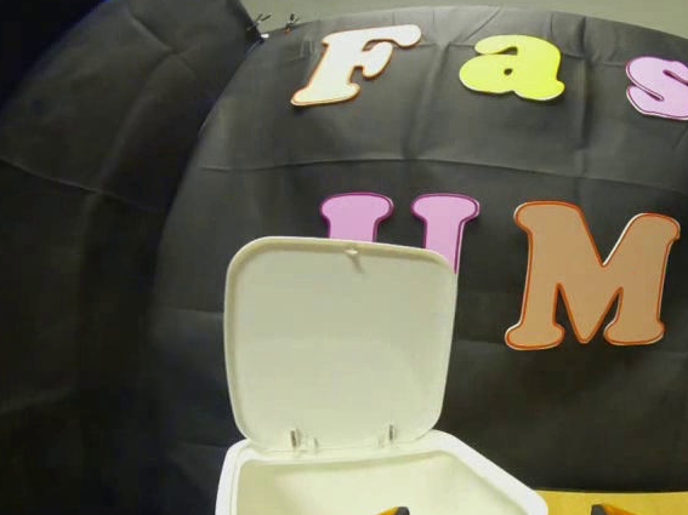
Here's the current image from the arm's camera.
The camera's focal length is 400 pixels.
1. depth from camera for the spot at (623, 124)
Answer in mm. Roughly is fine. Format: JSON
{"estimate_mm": 583}
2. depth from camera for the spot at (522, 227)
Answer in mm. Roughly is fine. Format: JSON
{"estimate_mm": 608}
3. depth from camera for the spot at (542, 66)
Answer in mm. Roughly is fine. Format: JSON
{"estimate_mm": 678}
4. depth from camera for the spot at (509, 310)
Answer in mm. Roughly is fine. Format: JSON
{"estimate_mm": 624}
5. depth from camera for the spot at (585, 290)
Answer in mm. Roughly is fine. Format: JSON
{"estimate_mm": 563}
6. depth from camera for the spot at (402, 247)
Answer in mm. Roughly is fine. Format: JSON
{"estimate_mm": 317}
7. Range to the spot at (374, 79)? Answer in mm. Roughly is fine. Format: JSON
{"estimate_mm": 825}
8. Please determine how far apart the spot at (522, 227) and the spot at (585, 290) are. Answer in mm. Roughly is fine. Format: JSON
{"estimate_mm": 171}
